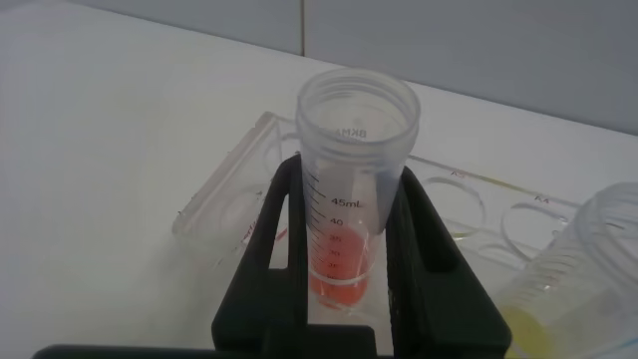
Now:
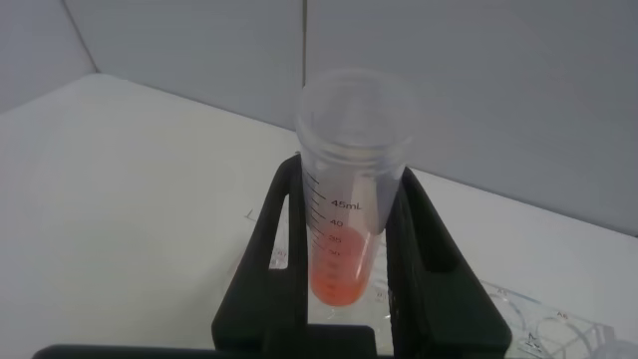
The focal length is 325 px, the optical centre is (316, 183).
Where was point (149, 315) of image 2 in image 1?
[85, 286]
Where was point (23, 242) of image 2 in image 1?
out of view
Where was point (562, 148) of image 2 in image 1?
out of view
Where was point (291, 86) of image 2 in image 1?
out of view
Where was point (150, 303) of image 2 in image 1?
[87, 269]
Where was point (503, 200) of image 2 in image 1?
[560, 124]
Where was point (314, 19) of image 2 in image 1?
out of view
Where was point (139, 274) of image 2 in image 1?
[74, 231]
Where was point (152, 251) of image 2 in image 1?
[94, 201]
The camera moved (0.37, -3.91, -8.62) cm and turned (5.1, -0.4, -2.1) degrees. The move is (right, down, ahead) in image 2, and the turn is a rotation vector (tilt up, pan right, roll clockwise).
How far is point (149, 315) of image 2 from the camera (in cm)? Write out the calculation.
Same point in image 1: (85, 286)
Lens distortion: small
Without the rotation = (85, 286) rotated by (-5.1, 0.4, 2.1) degrees = (77, 309)
Parallax in x = 77 - 149 = -72 px
Pixels from centre = 77 - 316 = -239 px
Depth = (focal length × move right - pixels from centre × move ahead) / parallax = (325 × 0.37 - (-239) × (-8.62)) / (-72) = (120.25 - 2060.18) / (-72) = -1939.93 / (-72) = 26.9 cm
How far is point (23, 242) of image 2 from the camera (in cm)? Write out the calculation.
Same point in image 1: out of view, so can't triangulate
Estimated depth ≈ 31.6 cm
